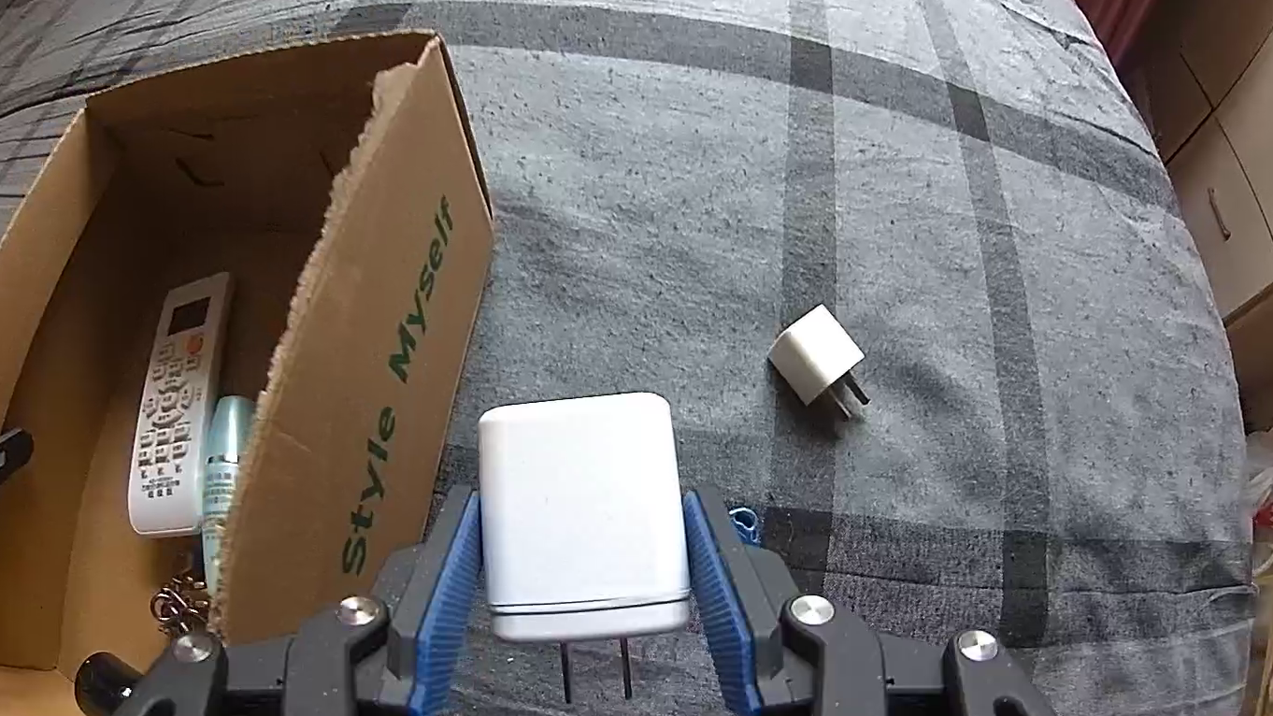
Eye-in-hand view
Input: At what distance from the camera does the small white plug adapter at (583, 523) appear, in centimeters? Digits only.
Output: 10.7
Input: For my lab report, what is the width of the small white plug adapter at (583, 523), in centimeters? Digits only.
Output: 3.9
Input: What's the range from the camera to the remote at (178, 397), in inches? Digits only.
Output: 8.5
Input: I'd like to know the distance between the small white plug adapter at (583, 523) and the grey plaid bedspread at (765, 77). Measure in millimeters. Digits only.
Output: 302
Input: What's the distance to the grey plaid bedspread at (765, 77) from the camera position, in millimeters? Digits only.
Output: 307
